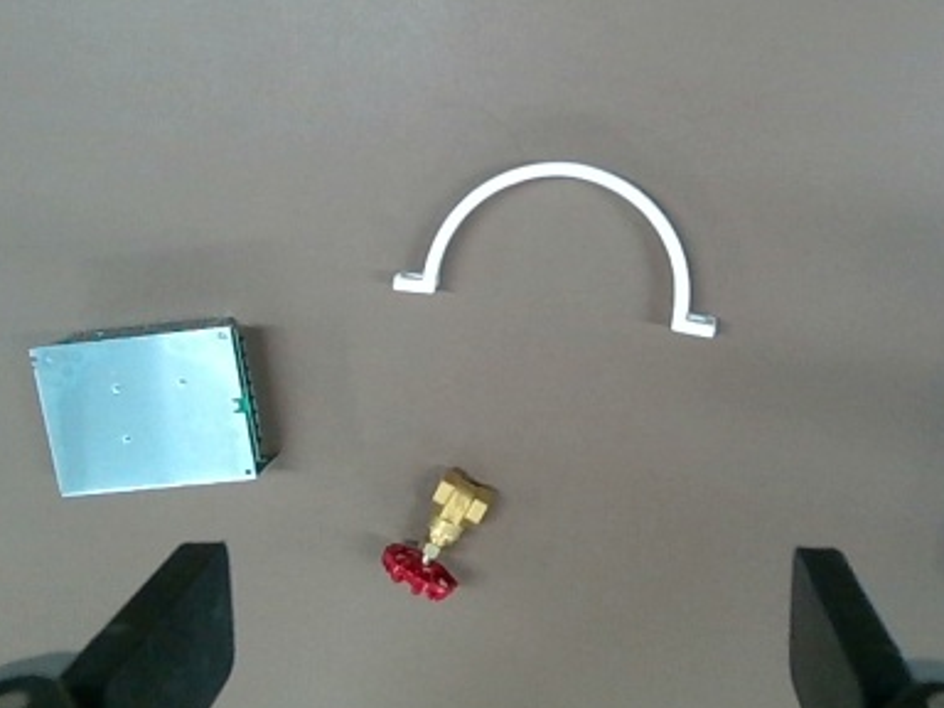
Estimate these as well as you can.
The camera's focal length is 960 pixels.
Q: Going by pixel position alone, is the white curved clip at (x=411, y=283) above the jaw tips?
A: Yes.
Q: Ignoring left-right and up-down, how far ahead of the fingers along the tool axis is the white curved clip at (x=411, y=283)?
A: 41.8 centimetres more.
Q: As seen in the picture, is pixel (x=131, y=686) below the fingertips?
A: Yes.
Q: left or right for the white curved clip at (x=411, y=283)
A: Going by the photo, left.
